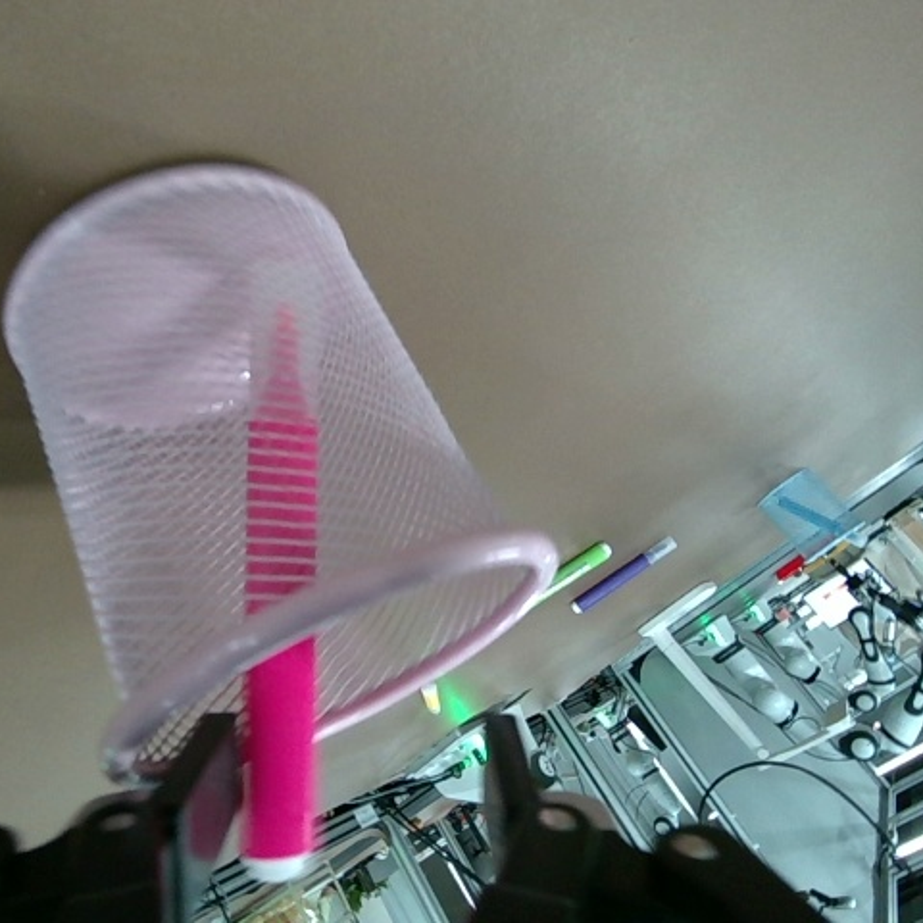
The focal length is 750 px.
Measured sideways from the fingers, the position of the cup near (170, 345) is 0.036 metres to the left.
